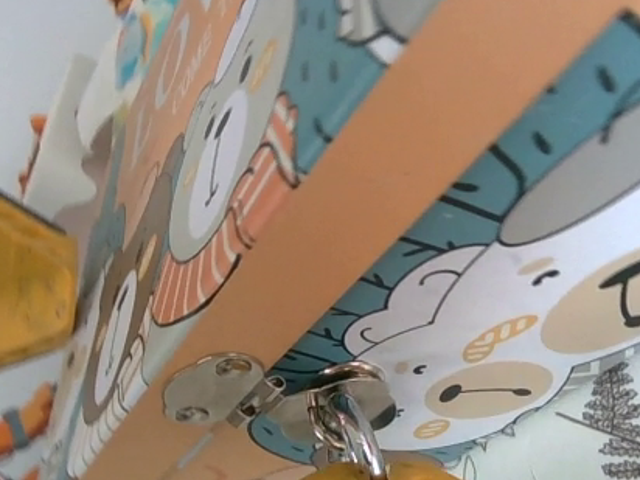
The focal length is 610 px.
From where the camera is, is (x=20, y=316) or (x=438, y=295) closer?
(x=438, y=295)

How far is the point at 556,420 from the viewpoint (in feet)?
0.365

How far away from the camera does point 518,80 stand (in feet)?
0.171

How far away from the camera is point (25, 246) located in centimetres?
16.3

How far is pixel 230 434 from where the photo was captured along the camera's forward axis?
0.113 meters

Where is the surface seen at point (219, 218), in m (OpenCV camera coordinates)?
(-0.012, -0.003, 0.079)

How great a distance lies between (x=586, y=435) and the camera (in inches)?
4.11

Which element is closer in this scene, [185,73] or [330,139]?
[330,139]

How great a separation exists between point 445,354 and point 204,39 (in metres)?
0.077

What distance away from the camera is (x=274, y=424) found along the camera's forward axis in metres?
0.111

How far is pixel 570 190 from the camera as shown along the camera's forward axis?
0.226 ft

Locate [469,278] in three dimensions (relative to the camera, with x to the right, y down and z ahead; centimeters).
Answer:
(2.0, 0.5, 8.1)

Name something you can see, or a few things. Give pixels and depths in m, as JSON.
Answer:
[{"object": "padlock", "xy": [347, 427], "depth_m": 0.095}, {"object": "metal hasp", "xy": [210, 389], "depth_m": 0.088}]

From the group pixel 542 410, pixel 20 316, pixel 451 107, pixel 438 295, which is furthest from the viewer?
pixel 20 316

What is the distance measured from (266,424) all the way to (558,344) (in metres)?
0.053

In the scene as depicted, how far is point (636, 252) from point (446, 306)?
0.087ft

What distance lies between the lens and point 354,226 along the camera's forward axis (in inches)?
2.55
